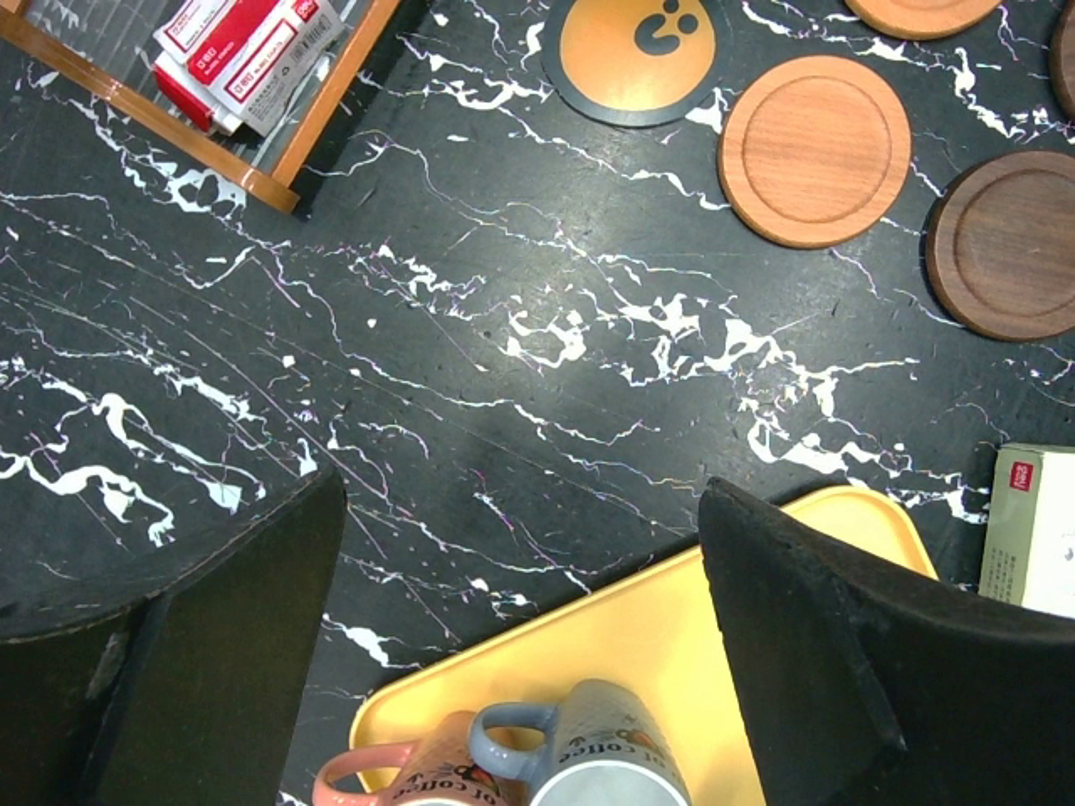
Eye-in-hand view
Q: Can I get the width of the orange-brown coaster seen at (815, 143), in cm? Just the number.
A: 9
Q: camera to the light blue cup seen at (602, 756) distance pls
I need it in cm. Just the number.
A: 26
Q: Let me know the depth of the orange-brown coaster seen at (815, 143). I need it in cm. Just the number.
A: 31
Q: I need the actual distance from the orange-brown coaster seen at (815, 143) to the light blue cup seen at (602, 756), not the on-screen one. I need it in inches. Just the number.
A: 11
